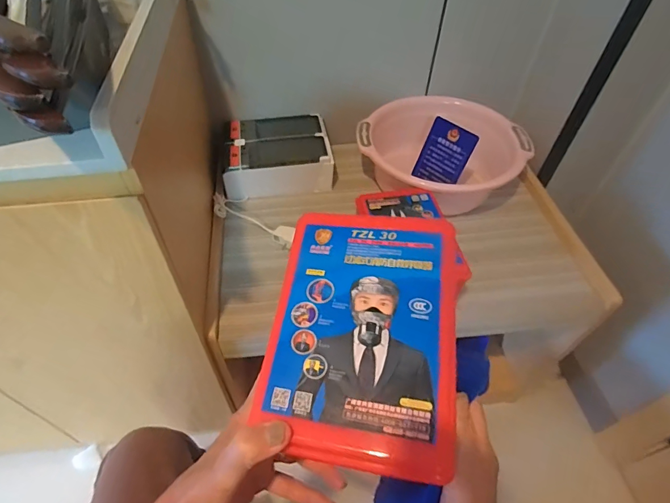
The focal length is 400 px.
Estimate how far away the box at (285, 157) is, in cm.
88.3
